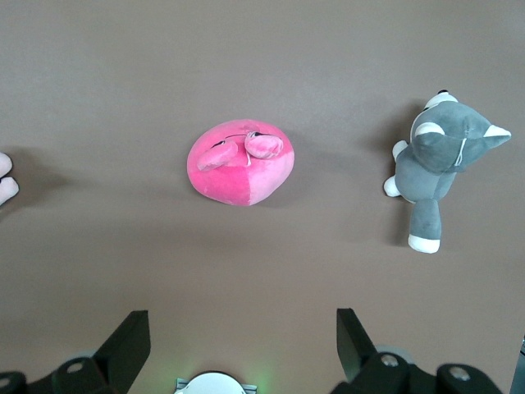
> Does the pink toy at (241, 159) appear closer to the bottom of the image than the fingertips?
no
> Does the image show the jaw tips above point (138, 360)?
yes
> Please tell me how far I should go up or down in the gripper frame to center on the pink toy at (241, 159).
up by 3.2in
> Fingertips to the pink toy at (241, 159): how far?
approx. 13.3in
